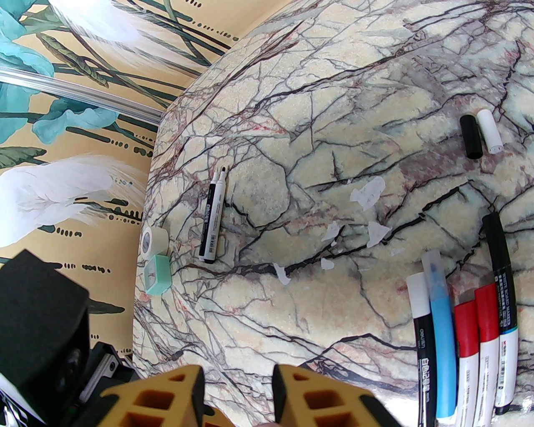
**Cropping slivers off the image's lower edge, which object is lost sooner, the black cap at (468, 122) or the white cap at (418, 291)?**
the white cap

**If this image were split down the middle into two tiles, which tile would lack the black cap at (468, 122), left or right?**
left

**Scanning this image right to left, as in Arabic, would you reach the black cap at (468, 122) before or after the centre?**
before

